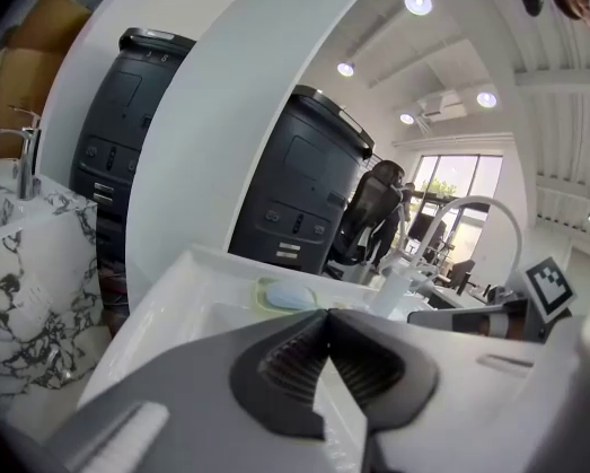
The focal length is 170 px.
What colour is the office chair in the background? Black.
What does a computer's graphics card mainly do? It mainly processes and produces the images shown on the screen.
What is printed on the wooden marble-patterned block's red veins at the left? The veins are dark, not red, and no print is visible.
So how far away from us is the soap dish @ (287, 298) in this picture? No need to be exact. 27 cm
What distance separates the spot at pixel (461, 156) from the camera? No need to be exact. 368 cm
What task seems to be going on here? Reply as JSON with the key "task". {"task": "using a gripper at a white sink, possibly to handle the item in the small green-rimmed dish"}
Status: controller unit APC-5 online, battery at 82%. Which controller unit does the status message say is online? The controller unit that is online is APC-5.
